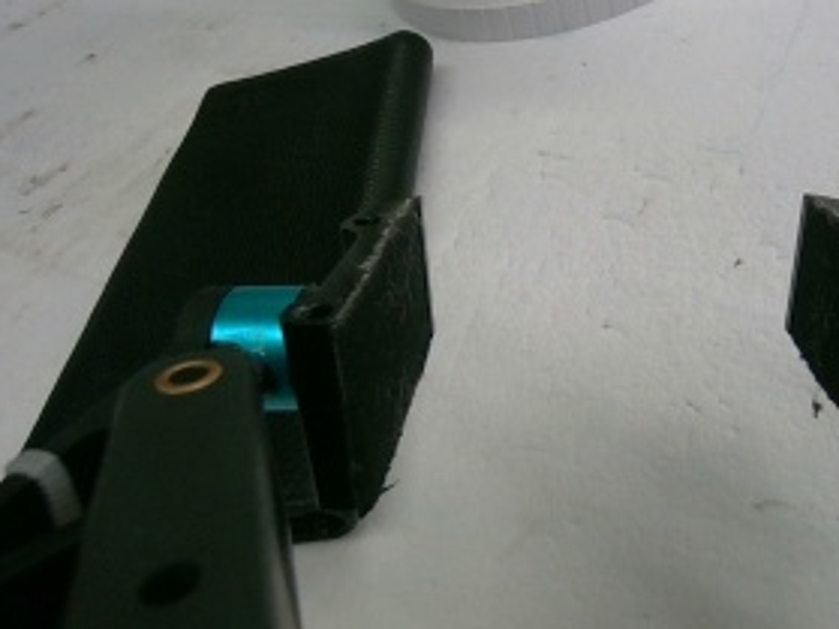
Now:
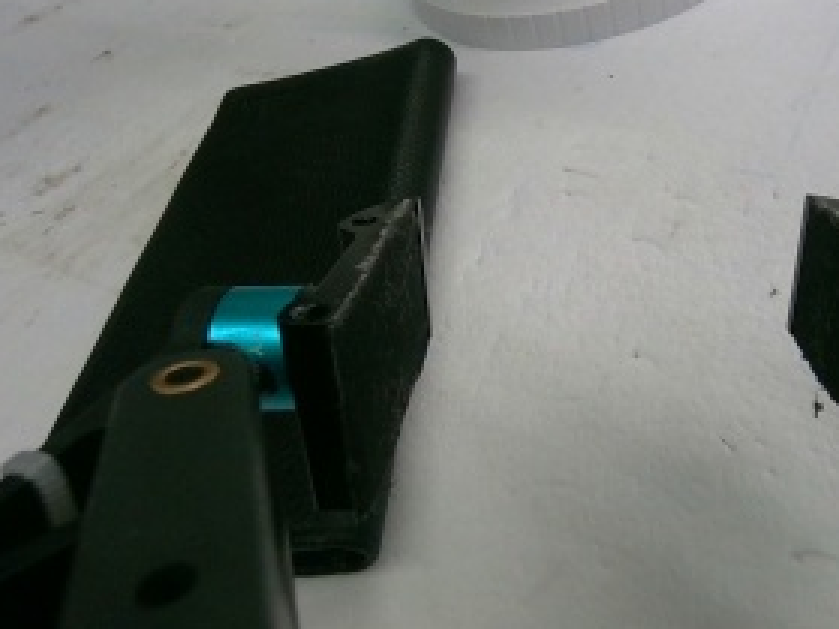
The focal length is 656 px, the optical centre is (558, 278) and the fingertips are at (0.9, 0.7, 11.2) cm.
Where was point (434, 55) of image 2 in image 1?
[411, 48]
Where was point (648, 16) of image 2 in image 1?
[619, 5]
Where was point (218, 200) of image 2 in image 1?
[200, 193]
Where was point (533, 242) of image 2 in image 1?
[508, 223]
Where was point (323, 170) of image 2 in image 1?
[303, 160]
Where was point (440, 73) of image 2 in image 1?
[417, 66]
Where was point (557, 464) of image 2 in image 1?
[531, 430]
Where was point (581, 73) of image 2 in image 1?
[555, 62]
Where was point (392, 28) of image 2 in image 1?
[370, 24]
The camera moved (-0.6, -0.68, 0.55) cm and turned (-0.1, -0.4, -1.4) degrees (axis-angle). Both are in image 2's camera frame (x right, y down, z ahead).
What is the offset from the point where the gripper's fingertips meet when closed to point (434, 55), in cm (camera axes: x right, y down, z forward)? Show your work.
In image 1: (411, 48)
Lens distortion: small
Corrected for the turn = (411, 48) rotated by (0.1, 0.4, 1.4) degrees = (421, 44)
Shift in x = 421 - 434 = -13 px
Pixels from centre = 421 - 558 = -137 px
Depth = (focal length * move right - pixels from centre * move ahead) / shift = (656 * (-0.6) - (-137) * 0.55) / (-13) = (-393.6 - (-75.35)) / (-13) = -318.25 / (-13) = 24.5 cm
Right of the camera = (x - centre x) * depth / focal length = (434 - 558) * 24.5 / 656 = -4.6 cm
Down from the camera = (y - centre y) * depth / focal length = (55 - 278) * 24.5 / 656 = -8.3 cm
Offset = (right, down, depth) - fingertips = (-4.6, -8.3, 24.5) - (0.9, 0.7, 11.2) = (-5.5, -9.0, 13.3) cm
If I closed now, would that point be between the fingertips? no
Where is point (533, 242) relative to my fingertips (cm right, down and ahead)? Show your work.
In image 1: (508, 223)
Lens distortion: small
Corrected for the turn = (508, 223) rotated by (0.1, 0.4, 1.4) degrees = (514, 221)
Shift in y = 221 - 242 = -21 px
Pixels from centre = 221 - 278 = -57 px
Depth = (focal length * move down - pixels from centre * move ahead) / shift = (656 * (-0.68) - (-57) * 0.55) / (-21) = (-446.08 - (-31.35)) / (-21) = -414.73 / (-21) = 19.7 cm
Right of the camera = (x - centre x) * depth / focal length = (533 - 558) * 19.7 / 656 = -0.8 cm
Down from the camera = (y - centre y) * depth / focal length = (242 - 278) * 19.7 / 656 = -1.1 cm
Offset = (right, down, depth) - fingertips = (-0.8, -1.1, 19.7) - (0.9, 0.7, 11.2) = (-1.7, -1.8, 8.5) cm
If I closed now, would that point be between the fingertips? no
